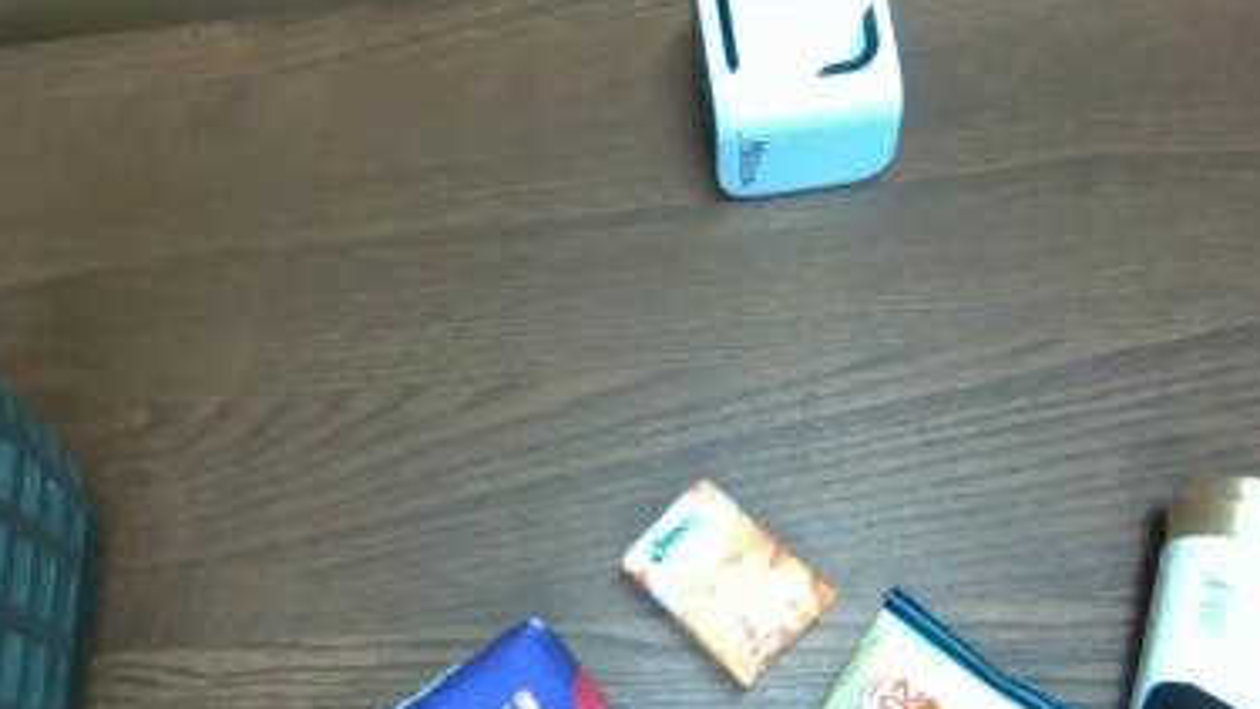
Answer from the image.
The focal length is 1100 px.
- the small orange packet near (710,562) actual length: 7.4 centimetres
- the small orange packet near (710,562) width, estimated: 5.1 centimetres
